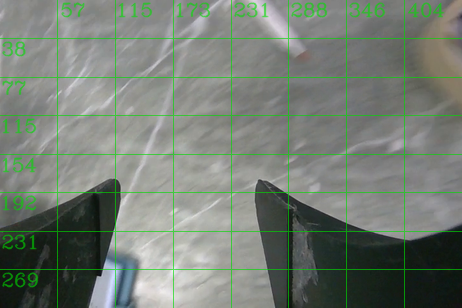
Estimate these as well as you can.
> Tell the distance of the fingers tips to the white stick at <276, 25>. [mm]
181
